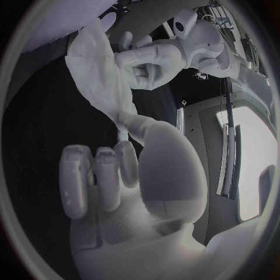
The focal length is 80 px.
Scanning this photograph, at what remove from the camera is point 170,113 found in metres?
1.843

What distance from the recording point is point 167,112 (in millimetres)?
1678

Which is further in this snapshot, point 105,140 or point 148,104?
point 148,104

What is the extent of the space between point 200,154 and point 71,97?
2.073 meters

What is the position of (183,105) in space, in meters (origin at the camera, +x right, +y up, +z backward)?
(1.748, 1.060, -2.613)

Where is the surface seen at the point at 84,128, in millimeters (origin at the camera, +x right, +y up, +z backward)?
(-340, 57, -428)

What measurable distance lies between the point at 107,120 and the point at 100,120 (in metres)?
0.059

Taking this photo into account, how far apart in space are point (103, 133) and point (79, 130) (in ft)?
0.573

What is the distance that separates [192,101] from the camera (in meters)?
2.390

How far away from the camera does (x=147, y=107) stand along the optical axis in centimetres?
105.2

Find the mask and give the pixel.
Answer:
(99, 76)

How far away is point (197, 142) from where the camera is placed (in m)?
1.559

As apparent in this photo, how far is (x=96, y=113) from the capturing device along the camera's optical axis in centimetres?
49.9

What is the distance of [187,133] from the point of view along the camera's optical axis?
1.876m

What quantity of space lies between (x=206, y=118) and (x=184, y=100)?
3.596 feet

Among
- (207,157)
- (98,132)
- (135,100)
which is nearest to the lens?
(98,132)

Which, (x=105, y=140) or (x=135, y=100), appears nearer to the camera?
(x=105, y=140)

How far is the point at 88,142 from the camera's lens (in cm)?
44.1
